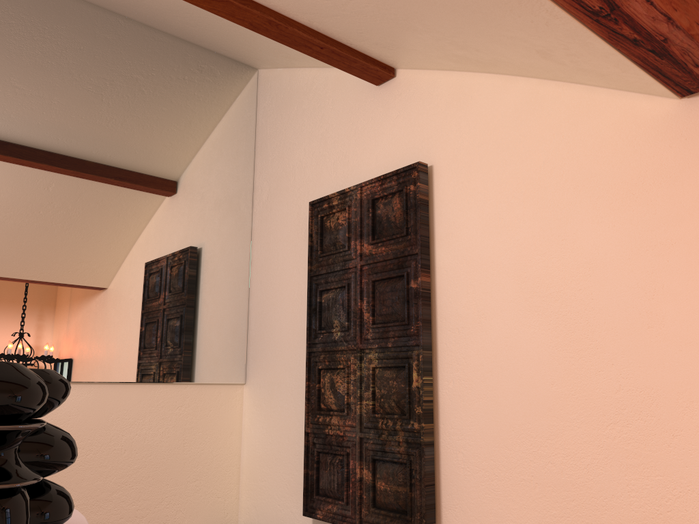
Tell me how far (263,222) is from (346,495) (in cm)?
140

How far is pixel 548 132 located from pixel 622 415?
85 cm

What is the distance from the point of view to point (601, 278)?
163cm

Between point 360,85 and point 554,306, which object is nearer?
point 554,306

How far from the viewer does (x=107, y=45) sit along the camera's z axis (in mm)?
2741

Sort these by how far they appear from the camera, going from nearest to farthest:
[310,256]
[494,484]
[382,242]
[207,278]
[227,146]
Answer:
[494,484], [382,242], [310,256], [207,278], [227,146]

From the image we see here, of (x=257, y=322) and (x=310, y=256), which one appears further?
(x=257, y=322)

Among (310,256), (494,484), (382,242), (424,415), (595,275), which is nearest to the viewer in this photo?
(595,275)

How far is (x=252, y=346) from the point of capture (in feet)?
9.55

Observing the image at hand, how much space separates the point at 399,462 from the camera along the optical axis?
6.63ft

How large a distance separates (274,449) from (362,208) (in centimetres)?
115

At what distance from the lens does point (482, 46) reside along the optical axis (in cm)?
172

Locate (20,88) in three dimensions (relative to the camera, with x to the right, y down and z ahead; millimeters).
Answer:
(-1337, -803, 2455)

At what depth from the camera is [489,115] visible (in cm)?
201

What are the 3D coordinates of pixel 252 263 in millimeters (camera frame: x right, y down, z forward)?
(-485, -112, 3018)

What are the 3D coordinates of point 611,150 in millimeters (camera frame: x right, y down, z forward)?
(721, -373, 1661)

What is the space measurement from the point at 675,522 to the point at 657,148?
93 cm

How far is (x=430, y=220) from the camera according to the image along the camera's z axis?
7.01 ft

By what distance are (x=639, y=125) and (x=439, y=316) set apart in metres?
0.83

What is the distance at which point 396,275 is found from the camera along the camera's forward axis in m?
2.13

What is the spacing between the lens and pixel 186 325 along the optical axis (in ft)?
9.03

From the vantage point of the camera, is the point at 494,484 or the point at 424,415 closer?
the point at 494,484

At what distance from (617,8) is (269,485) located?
2.25m
